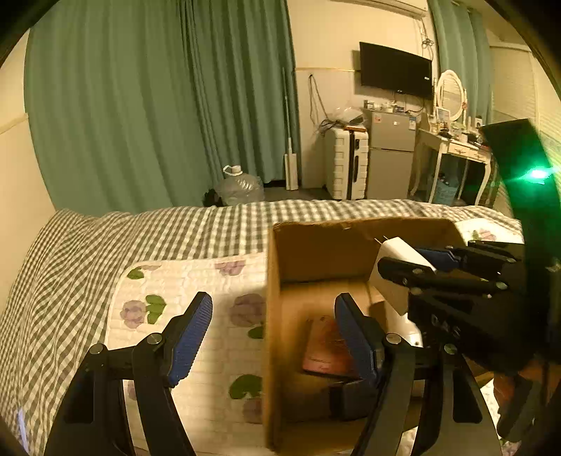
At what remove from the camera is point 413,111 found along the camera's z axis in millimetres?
1417

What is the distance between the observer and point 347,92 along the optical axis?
4.817 feet

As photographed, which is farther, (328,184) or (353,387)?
(328,184)

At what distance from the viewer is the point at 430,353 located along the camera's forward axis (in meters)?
0.063

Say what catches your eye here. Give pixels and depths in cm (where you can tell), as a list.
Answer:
- floral quilt (182, 302): 26.4 cm
- water jug (240, 188)
- small fridge (391, 158): 142.1 cm
- dressing table (456, 151)
- open cardboard box (298, 253): 22.2 cm
- pink rose-patterned card (324, 346): 20.9 cm

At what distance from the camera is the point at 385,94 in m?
1.393

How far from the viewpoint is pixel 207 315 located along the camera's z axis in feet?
0.350

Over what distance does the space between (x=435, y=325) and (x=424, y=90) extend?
2.234m

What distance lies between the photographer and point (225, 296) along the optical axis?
0.271 metres

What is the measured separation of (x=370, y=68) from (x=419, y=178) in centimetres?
113.3

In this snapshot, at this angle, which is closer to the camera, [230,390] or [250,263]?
[230,390]

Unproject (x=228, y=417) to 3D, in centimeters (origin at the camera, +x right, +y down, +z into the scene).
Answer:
(-4.7, 18.6, 16.6)

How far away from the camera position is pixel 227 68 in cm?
147.8

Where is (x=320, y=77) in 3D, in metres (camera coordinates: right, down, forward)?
(0.414, -1.396, 1.434)

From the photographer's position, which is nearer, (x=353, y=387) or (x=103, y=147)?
(x=353, y=387)

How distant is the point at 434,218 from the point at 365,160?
1.481 meters

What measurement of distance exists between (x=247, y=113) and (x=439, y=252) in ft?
6.630

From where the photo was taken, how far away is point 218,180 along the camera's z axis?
213.0cm
